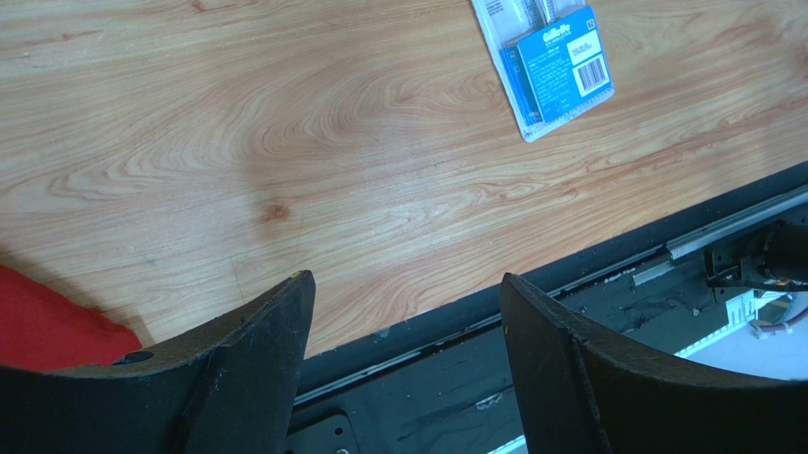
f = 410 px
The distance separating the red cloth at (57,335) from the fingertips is 22.9 centimeters.
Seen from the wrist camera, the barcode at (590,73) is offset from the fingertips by 15.0 centimeters right.
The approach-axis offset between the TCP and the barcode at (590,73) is 24.1 centimeters.
